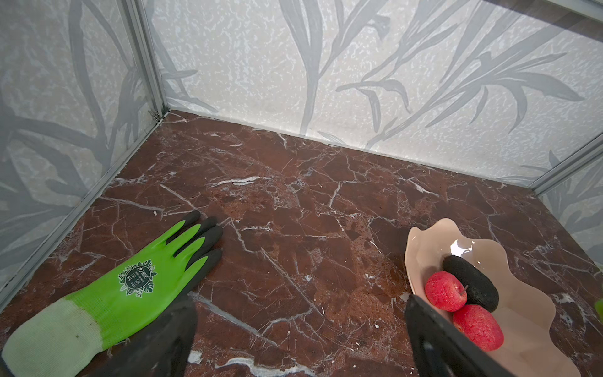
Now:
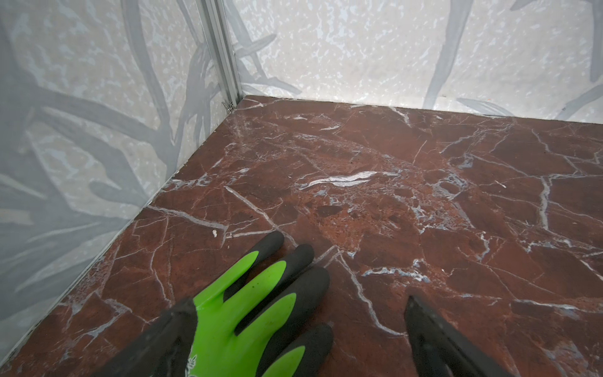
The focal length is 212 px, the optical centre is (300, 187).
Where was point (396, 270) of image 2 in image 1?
[258, 227]
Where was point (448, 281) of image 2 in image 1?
[281, 230]
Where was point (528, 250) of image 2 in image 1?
[318, 215]
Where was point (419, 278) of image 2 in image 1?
[268, 230]
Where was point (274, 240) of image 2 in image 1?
[194, 215]
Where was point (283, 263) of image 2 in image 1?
[199, 225]
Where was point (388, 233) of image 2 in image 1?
[258, 210]
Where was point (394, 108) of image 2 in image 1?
[279, 134]
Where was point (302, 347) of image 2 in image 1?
[206, 256]
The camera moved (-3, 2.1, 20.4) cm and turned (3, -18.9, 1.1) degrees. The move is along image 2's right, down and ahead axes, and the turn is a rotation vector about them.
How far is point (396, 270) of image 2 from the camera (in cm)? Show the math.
In image 1: (258, 227)
Lens distortion: small
Corrected for the turn = (258, 227) rotated by (-3, 18.9, -1.1) degrees = (329, 238)
Disparity in x = 329 - 396 = -67 px
Pixels from centre = 329 - 300 = 29 px
Depth = (focal length × move right - pixels from centre × move ahead) / disparity = (212 × (-3) - 29 × 20.4) / (-67) = (-636 - 591.6) / (-67) = -1227.6 / (-67) = 18.3 cm
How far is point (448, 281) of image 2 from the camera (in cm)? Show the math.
In image 1: (281, 230)
Lens distortion: small, but non-square pixels can throw off triangulation
Depth ≈ 17.8 cm
